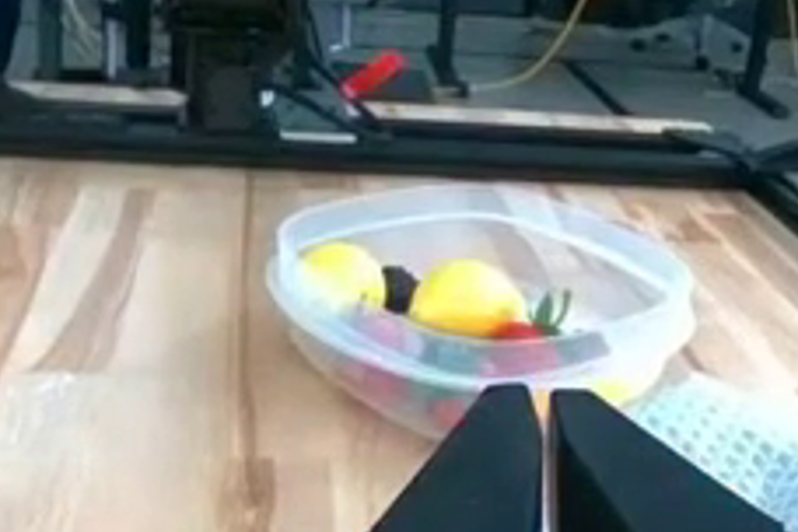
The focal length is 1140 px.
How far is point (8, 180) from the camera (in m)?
0.676
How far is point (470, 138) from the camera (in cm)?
81.2
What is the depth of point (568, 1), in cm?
484.6
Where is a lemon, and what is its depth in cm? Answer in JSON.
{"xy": [470, 299], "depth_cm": 49.7}
